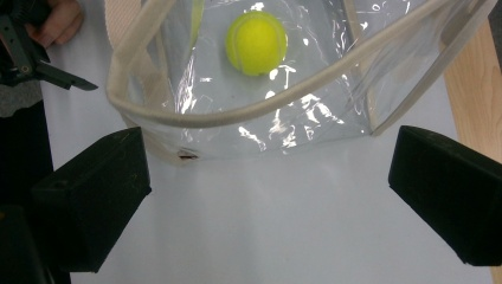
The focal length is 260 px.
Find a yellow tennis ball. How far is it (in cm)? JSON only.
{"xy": [257, 38], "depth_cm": 27.1}
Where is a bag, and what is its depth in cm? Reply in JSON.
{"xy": [349, 85], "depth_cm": 32.5}
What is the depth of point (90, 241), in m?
0.06
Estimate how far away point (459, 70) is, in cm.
33.5
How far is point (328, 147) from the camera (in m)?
0.32
